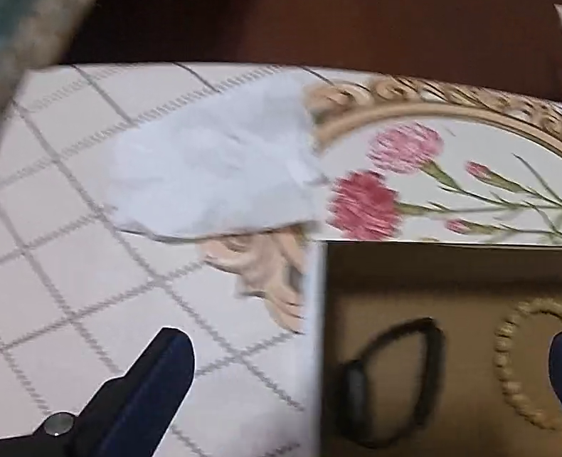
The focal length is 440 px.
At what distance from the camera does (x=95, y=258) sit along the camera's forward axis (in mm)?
259

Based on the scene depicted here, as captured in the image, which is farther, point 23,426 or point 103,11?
point 103,11

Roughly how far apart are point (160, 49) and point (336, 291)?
0.831m

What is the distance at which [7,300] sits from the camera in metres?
0.251

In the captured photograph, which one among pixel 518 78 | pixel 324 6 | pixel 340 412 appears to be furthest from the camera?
pixel 324 6

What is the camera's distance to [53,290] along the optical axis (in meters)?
0.253

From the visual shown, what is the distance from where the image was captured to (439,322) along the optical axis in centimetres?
23.3

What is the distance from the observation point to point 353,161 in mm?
272

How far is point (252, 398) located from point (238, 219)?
0.102 metres

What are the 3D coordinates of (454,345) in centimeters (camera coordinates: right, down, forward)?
(9.6, 6.8, 22.8)

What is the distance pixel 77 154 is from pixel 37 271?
8.5 cm

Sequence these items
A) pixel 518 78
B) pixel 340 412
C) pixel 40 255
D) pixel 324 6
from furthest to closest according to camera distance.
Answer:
pixel 324 6, pixel 518 78, pixel 40 255, pixel 340 412

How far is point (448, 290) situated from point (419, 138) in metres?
0.105

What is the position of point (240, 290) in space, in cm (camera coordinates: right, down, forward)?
(-2.4, 3.5, 24.8)

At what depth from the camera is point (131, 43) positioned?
35.34 inches

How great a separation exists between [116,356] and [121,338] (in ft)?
0.036

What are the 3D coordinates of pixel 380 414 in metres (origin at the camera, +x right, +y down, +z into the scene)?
(0.050, 0.102, 0.218)

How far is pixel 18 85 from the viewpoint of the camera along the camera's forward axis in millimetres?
342

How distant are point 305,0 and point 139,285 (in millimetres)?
886

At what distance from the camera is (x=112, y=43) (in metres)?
0.901

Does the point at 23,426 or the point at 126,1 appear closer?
the point at 23,426

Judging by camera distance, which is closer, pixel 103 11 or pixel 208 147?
pixel 208 147

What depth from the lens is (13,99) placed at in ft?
1.113
